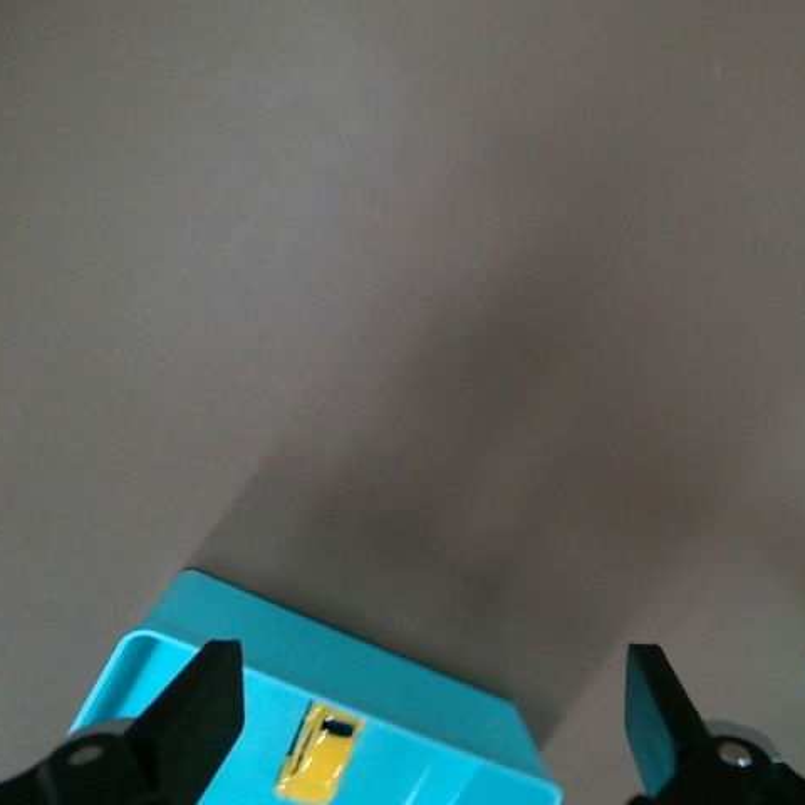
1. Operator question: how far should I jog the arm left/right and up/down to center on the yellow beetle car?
The offset is 5 inches to the left and 10 inches down.
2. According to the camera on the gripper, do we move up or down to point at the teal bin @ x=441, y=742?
Shift down, then it points at the teal bin.
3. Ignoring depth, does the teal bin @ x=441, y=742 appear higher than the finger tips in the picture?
No.
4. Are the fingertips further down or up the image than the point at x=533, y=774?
In the image, the fingertips appear further up.
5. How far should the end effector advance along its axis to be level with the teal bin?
Roughly 10 inches.
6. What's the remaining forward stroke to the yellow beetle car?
Roughly 12 inches.
